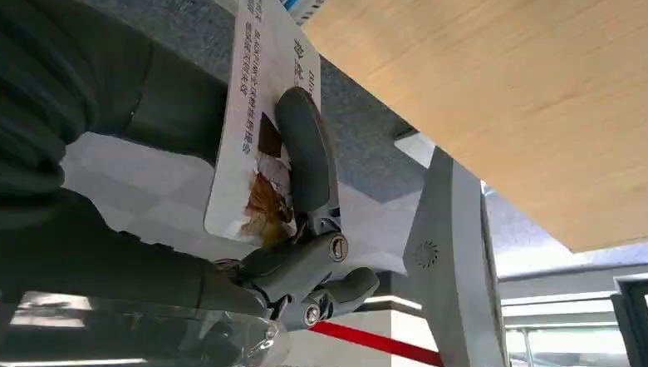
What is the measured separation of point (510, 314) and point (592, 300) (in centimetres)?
70.0

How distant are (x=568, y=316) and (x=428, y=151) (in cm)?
267.9

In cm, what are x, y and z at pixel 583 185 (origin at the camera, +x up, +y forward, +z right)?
(-0.2, 32.2, 23.0)

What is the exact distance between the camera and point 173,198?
6.926ft

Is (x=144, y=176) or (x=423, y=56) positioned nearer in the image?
(x=423, y=56)

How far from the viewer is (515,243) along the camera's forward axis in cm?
251.3

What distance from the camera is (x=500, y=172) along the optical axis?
312 mm

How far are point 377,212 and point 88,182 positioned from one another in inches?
66.02

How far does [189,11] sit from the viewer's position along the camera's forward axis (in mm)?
1054

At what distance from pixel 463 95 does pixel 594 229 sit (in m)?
0.284

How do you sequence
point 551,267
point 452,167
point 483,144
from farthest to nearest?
1. point 551,267
2. point 452,167
3. point 483,144

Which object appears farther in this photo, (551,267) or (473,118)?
(551,267)

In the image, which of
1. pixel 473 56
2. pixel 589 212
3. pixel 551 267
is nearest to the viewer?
pixel 473 56

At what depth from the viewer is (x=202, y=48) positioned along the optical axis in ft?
3.810

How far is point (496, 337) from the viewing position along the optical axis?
114.7 centimetres

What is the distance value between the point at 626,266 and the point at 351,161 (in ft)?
8.187

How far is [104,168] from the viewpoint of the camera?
1847 millimetres

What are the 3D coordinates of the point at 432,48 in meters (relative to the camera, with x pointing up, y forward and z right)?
(0.076, 0.206, 0.061)

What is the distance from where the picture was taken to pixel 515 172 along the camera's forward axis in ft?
1.020

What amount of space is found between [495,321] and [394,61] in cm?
124.2

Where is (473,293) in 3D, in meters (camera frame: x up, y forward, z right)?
(-0.350, 1.150, 0.477)

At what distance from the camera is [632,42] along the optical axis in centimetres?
19.7

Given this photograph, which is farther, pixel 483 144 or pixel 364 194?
pixel 364 194
